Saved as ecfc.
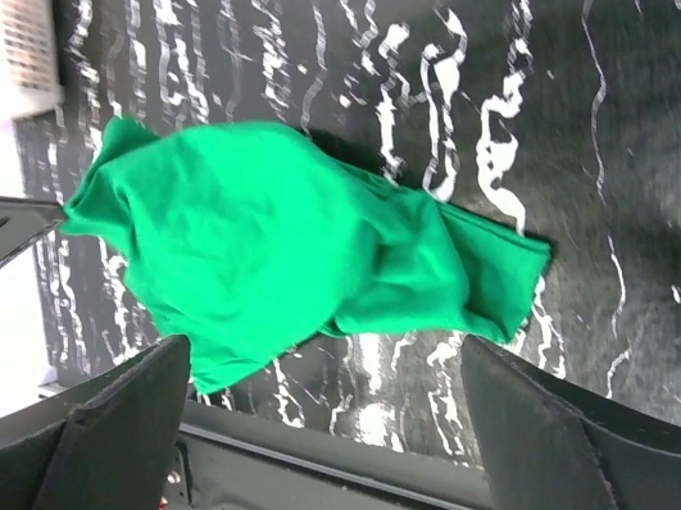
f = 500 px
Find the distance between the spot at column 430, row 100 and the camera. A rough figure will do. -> The photo places the spot at column 430, row 100 at a depth of 32 cm.
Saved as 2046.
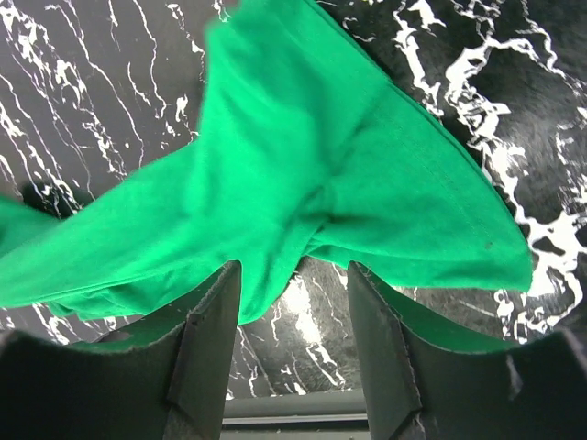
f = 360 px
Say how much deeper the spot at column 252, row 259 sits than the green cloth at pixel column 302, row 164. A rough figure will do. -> The spot at column 252, row 259 is more remote from the camera than the green cloth at pixel column 302, row 164 by 4 cm.
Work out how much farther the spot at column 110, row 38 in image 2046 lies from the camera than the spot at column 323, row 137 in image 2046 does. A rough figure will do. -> Behind the spot at column 323, row 137 in image 2046, at a greater camera distance, sits the spot at column 110, row 38 in image 2046, by 7 cm.
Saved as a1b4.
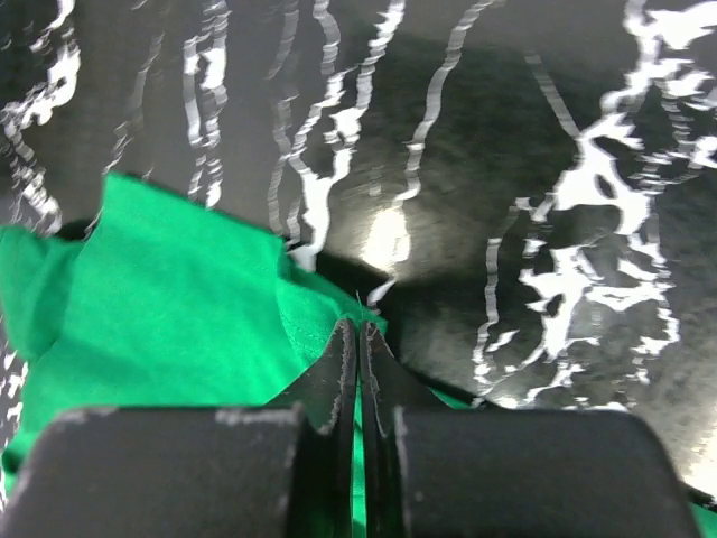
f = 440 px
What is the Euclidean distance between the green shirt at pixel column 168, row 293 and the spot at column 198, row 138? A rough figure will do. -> The segment joining the green shirt at pixel column 168, row 293 and the spot at column 198, row 138 has a length of 7 cm.
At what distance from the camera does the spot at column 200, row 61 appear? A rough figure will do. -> From the lens, the spot at column 200, row 61 is about 18 cm away.
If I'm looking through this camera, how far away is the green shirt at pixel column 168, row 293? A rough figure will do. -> From the viewpoint of this photo, the green shirt at pixel column 168, row 293 is 20 cm away.
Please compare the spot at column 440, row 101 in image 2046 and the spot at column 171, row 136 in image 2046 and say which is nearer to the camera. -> Between the spot at column 171, row 136 in image 2046 and the spot at column 440, row 101 in image 2046, the nearer to the camera turns out to be the spot at column 440, row 101 in image 2046.
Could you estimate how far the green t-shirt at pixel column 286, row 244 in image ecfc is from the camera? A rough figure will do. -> The green t-shirt at pixel column 286, row 244 in image ecfc has a depth from the camera of 36 cm.
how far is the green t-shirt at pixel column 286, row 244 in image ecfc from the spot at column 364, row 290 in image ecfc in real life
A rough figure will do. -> The vector from the spot at column 364, row 290 in image ecfc to the green t-shirt at pixel column 286, row 244 in image ecfc has a length of 6 cm.
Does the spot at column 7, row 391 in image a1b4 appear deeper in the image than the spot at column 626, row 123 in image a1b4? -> yes
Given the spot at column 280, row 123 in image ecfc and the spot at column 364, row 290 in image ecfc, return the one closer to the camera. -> Looking at the spot at column 280, row 123 in image ecfc and the spot at column 364, row 290 in image ecfc, the camera sits closer to the spot at column 364, row 290 in image ecfc.
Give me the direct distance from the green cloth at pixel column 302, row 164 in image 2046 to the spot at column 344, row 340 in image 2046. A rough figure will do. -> Taking depth into account, the green cloth at pixel column 302, row 164 in image 2046 and the spot at column 344, row 340 in image 2046 are 15 cm apart.
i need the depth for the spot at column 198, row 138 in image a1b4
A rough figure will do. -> The spot at column 198, row 138 in image a1b4 sits 19 cm from the camera.
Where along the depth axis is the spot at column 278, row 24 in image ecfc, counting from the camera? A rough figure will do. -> Measured from the camera, the spot at column 278, row 24 in image ecfc is 40 cm away.
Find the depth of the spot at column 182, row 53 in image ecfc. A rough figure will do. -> The spot at column 182, row 53 in image ecfc lies at roughly 47 cm from the camera.
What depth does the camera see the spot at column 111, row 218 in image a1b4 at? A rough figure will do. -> Looking through the camera, the spot at column 111, row 218 in image a1b4 is about 21 cm away.
